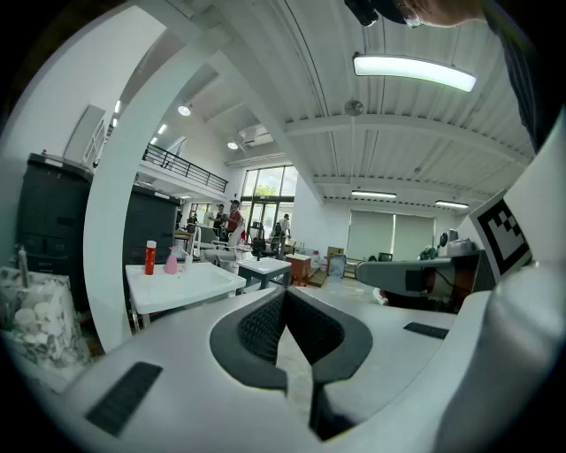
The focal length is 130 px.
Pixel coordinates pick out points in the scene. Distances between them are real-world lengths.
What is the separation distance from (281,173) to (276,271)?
5.832 m

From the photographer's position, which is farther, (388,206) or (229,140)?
(229,140)

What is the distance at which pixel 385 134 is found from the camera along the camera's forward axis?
1.545 metres

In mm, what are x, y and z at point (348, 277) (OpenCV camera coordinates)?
(2325, 1923, 4367)

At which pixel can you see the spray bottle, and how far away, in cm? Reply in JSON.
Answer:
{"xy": [170, 261], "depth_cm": 73.7}

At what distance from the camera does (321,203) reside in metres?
5.134

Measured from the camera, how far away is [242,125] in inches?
201.04

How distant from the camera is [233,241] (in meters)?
2.043

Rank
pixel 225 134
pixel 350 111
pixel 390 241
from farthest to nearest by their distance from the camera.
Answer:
pixel 225 134 → pixel 390 241 → pixel 350 111

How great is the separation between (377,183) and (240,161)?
6.454 metres

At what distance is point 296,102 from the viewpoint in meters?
1.424

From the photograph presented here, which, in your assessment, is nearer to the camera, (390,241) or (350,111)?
(350,111)

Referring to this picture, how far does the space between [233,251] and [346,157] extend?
2.810 m

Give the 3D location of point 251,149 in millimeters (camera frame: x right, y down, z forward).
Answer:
(-1687, -3934, 6445)

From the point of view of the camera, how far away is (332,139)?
2016 millimetres

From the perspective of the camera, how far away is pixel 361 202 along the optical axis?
15.647 feet

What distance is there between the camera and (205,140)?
540.0 cm

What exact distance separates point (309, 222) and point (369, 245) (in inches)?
100.20
